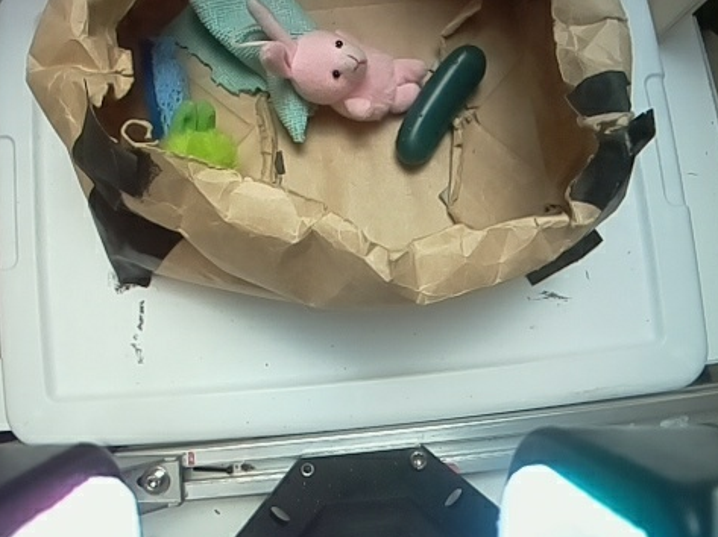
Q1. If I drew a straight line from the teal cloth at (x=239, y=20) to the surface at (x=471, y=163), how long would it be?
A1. Around 0.16 metres.

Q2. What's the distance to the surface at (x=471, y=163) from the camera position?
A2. Around 0.31 metres.

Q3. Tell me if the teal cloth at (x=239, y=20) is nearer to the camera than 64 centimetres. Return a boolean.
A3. True

